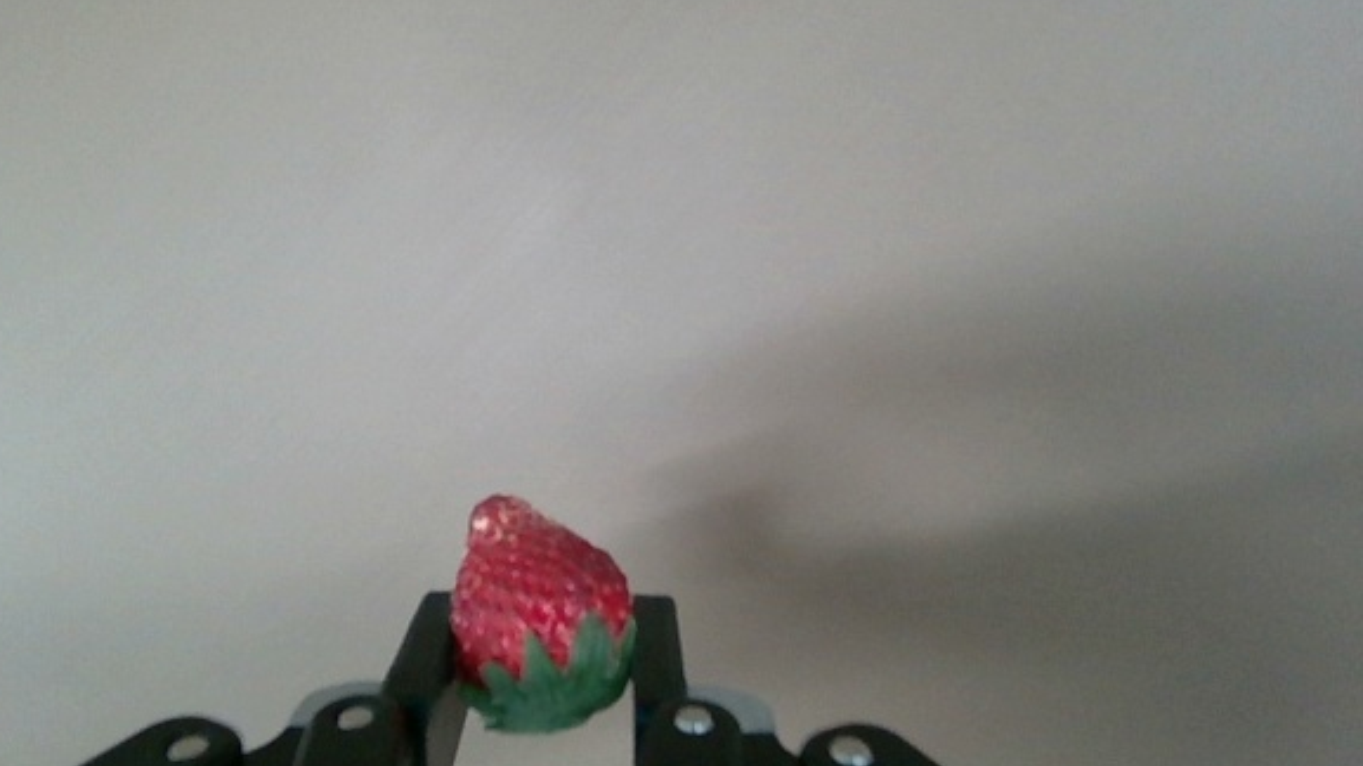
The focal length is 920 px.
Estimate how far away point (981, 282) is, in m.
0.219
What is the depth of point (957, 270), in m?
0.220
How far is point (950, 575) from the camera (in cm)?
22.4
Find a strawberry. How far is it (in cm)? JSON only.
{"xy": [542, 606], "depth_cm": 14.1}
